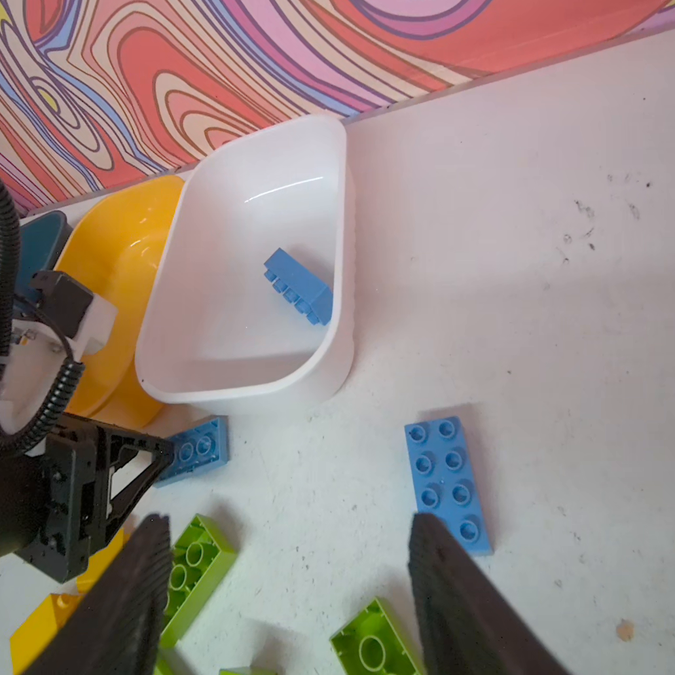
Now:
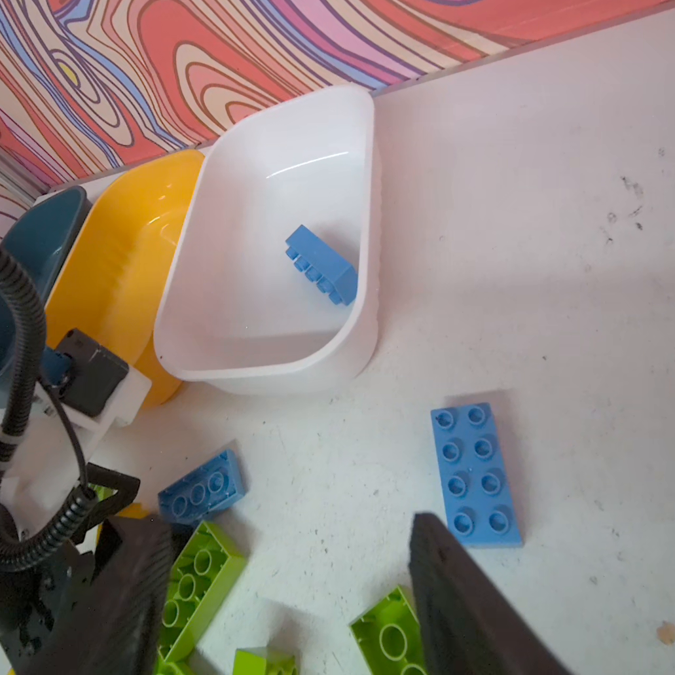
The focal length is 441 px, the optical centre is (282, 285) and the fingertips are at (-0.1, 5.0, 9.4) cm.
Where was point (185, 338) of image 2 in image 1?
[166, 360]
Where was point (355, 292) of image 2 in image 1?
[330, 312]
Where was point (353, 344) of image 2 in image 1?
[330, 362]
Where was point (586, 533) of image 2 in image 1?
[550, 538]
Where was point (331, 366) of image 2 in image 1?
[309, 385]
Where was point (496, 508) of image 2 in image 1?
[466, 518]
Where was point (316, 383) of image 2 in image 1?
[295, 402]
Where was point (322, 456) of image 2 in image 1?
[302, 473]
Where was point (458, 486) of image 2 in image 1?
[431, 497]
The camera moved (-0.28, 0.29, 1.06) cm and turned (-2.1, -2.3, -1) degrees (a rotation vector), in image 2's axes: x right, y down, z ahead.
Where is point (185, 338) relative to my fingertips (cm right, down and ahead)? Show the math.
Match in image 1: (166, 360)
Lens distortion: small
With the camera's turn undone = (166, 360) rotated by (2.1, 2.3, 1) degrees = (184, 341)
Shift in y = 341 - 338 = 3 px, too small to triangulate
Depth by eye ≈ 33.9 cm
Right of the camera ≈ -7.4 cm
Down from the camera ≈ 3.8 cm
Offset = (right, down, depth) - fingertips = (-7.4, 3.8, 33.9) - (-0.1, 5.0, 9.4) = (-7.3, -1.2, 24.5) cm
Between the fingers? no
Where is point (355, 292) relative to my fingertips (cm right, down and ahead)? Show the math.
Match in image 1: (330, 312)
Lens distortion: small
With the camera's turn undone = (330, 312) rotated by (2.1, 2.3, 1) degrees = (348, 297)
Shift in x = 348 - 355 = -7 px, too small to triangulate
Depth by eye ≈ 32.2 cm
Right of the camera = (x - centre x) × depth / focal length = (355 - 282) × 32.2 / 441 = 5.3 cm
Down from the camera = (y - centre y) × depth / focal length = (292 - 285) × 32.2 / 441 = 0.5 cm
Offset = (right, down, depth) - fingertips = (5.3, 0.5, 32.2) - (-0.1, 5.0, 9.4) = (5.4, -4.5, 22.8) cm
Between the fingers? no
